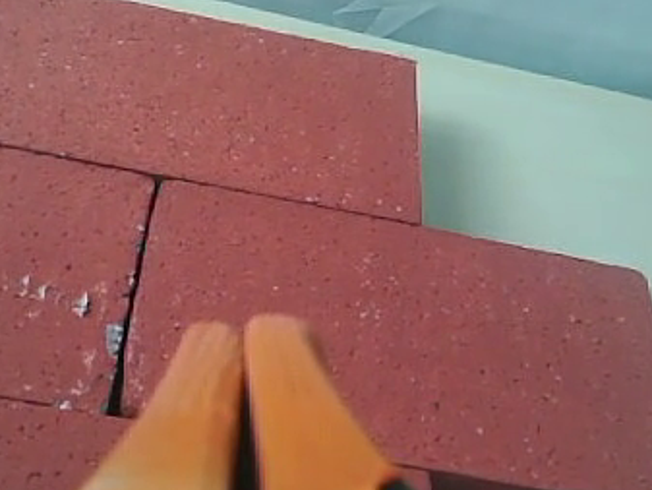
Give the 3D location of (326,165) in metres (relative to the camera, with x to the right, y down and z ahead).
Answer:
(0.000, -0.039, 0.467)

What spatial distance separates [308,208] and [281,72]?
92mm

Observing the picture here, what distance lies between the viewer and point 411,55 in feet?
2.04

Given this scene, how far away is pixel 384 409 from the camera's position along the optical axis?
39.6 cm

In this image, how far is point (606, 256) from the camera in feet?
1.80

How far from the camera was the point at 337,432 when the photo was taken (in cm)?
9.1

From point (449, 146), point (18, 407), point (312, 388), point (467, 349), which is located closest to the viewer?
point (312, 388)

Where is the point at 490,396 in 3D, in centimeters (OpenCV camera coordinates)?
(6.8, 6.2, 41.3)

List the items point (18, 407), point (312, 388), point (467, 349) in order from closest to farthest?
1. point (312, 388)
2. point (18, 407)
3. point (467, 349)

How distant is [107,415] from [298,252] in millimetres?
114

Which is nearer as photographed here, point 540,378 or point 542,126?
point 540,378

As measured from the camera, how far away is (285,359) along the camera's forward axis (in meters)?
0.10

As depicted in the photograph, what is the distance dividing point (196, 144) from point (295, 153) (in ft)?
0.16

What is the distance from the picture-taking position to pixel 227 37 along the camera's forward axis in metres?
0.51

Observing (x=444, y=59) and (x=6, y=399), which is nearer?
(x=6, y=399)

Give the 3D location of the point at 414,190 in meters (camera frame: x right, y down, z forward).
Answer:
(0.043, -0.027, 0.471)

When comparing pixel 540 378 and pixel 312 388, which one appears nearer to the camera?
pixel 312 388

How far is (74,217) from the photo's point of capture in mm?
413

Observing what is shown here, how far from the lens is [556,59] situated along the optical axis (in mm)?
641

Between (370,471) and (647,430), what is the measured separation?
1.202 ft

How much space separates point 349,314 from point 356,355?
1.9 centimetres

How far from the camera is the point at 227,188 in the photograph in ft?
1.46

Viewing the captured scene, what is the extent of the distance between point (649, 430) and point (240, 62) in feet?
0.85
